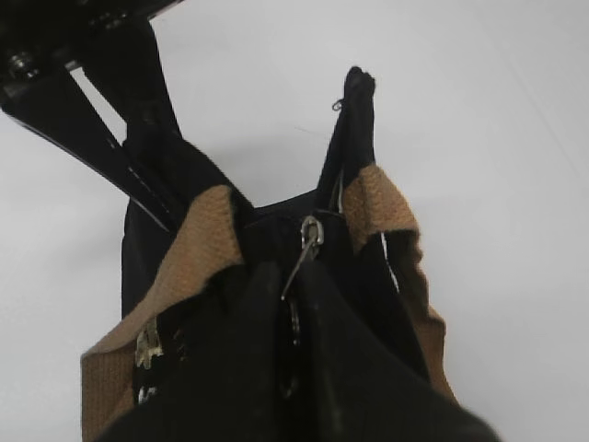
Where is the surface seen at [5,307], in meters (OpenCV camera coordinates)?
(-0.183, 0.065, 0.286)

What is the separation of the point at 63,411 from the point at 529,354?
0.306 meters

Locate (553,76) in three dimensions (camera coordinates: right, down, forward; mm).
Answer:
(253, -125, 448)

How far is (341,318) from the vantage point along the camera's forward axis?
89mm

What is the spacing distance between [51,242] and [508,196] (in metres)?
0.351

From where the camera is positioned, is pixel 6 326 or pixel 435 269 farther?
pixel 435 269

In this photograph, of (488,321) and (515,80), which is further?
(515,80)

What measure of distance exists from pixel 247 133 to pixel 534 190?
0.247m

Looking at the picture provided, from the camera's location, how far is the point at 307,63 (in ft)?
1.356

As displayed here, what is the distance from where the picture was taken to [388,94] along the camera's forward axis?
1.345 feet

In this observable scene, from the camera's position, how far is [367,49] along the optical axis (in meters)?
0.431

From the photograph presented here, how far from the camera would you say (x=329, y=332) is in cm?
8.4

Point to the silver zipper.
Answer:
(309, 237)

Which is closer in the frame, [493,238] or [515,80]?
[493,238]

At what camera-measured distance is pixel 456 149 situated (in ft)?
1.289

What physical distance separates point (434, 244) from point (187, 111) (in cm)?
22.6

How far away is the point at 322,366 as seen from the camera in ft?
0.243

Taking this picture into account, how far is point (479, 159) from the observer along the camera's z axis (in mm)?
392
